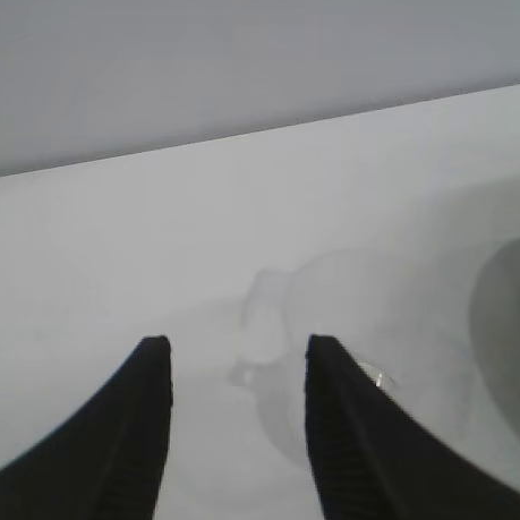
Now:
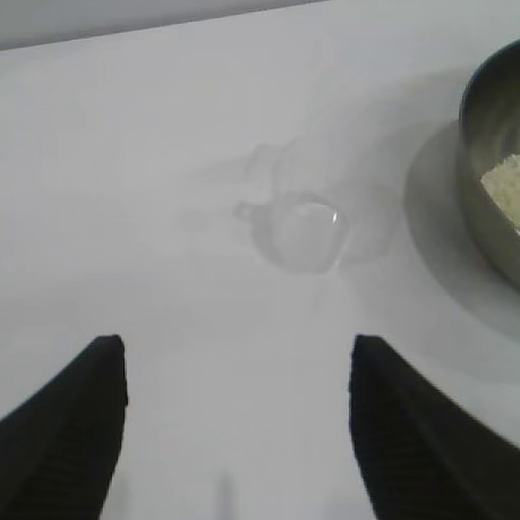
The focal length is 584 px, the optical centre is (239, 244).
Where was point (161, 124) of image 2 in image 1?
[129, 263]
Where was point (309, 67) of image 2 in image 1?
[318, 190]
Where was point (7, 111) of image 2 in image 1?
out of view
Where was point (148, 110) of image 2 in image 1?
[113, 247]
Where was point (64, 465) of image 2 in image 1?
on the gripper
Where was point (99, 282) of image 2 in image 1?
hidden
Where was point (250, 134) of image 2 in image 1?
[248, 270]
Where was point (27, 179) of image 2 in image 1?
out of view
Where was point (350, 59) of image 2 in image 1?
[367, 180]
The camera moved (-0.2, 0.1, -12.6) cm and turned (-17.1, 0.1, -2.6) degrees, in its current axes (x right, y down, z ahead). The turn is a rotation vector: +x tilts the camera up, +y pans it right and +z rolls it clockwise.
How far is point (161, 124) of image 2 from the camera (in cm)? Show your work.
Match in image 1: (129, 263)
Lens distortion: small
Corrected for the turn = (129, 263) rotated by (17.1, -0.1, 2.6) degrees = (127, 80)
Shift in y = 80 - 124 = -44 px
Pixels from centre = 80 - 244 = -164 px
Depth = (focal length * move down - pixels from centre * move ahead) / shift = (584 * 0.1 - (-164) * (-12.6)) / (-44) = (58.4 - 2066.4) / (-44) = -2008 / (-44) = 45.6 cm
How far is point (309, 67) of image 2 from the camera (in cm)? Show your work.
Match in image 1: (318, 190)
Lens distortion: small
Corrected for the turn = (318, 190) rotated by (17.1, -0.1, 2.6) degrees = (330, 8)
Shift in y = 8 - 67 = -59 px
Pixels from centre = 8 - 244 = -236 px
Depth = (focal length * move down - pixels from centre * move ahead) / shift = (584 * 0.1 - (-236) * (-12.6)) / (-59) = (58.4 - 2973.6) / (-59) = -2915.2 / (-59) = 49.4 cm
